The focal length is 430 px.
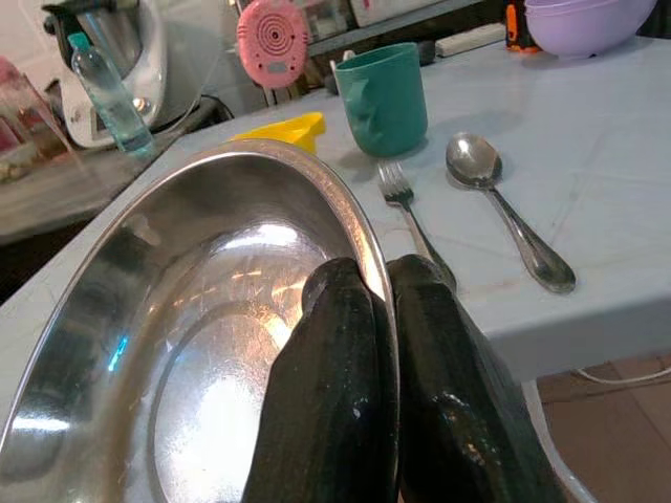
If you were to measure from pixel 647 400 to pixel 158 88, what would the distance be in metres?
1.20

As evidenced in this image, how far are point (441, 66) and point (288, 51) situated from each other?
0.917ft

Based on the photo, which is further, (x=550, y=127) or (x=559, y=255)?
(x=550, y=127)

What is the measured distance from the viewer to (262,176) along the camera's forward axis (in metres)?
0.13

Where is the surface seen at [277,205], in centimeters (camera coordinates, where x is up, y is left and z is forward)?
(1.4, 2.1, 14.3)

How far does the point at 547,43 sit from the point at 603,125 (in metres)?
0.26

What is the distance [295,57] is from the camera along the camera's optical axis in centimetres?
78.7

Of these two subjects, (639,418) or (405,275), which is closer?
(405,275)

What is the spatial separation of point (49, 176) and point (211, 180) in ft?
3.30

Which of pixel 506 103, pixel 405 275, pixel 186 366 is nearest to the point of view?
pixel 405 275

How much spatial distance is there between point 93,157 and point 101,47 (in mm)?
237

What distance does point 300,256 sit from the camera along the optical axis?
142 mm

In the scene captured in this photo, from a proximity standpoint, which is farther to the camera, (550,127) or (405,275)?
(550,127)

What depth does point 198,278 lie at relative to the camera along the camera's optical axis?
0.561 ft

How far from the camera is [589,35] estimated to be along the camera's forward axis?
1.624 feet

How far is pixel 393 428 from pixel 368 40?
0.87 meters

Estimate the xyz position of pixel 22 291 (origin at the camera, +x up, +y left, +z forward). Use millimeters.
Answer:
(-45, 317, 426)

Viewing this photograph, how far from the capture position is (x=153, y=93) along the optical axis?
926 millimetres

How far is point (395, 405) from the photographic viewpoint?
0.07 metres

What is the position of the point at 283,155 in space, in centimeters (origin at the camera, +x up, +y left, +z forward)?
(2.5, 1.5, 11.9)

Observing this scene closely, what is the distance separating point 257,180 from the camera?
0.14 meters

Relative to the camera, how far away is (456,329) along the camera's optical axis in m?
0.07

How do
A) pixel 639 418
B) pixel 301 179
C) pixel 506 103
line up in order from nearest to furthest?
pixel 301 179 < pixel 506 103 < pixel 639 418
